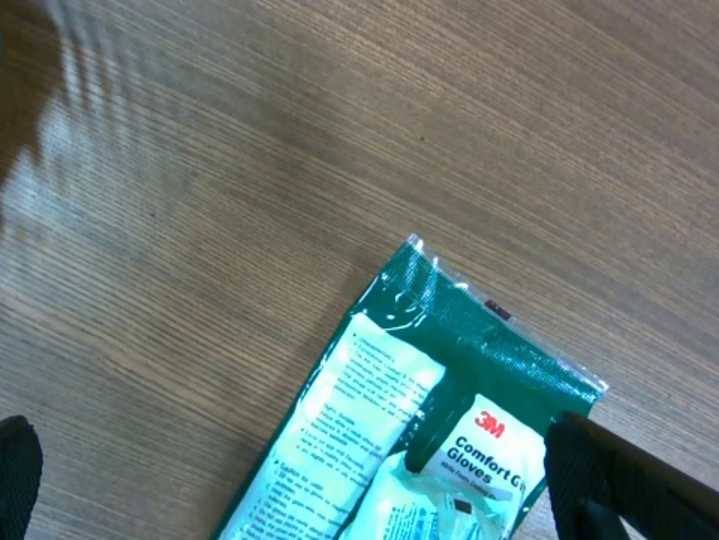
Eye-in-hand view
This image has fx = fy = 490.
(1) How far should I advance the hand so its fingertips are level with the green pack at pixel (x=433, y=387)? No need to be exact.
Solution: approx. 5 in
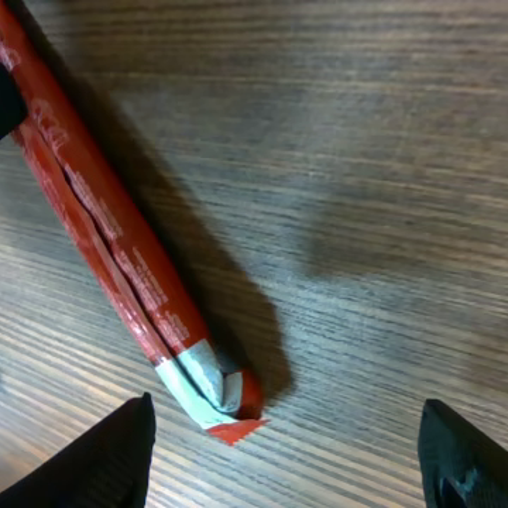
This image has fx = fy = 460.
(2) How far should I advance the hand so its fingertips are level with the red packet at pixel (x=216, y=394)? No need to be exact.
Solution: approx. 1 in
